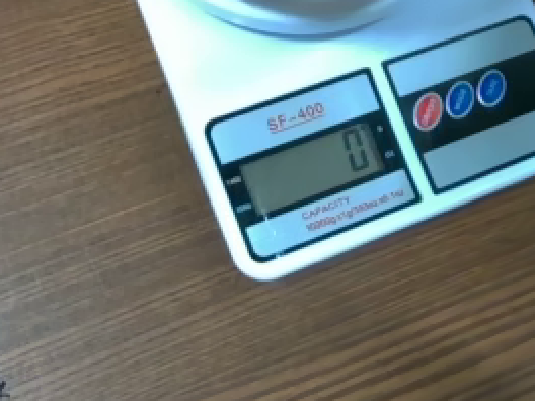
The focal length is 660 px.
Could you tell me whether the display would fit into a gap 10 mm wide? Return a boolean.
false
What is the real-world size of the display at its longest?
51 mm
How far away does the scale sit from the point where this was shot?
251 mm
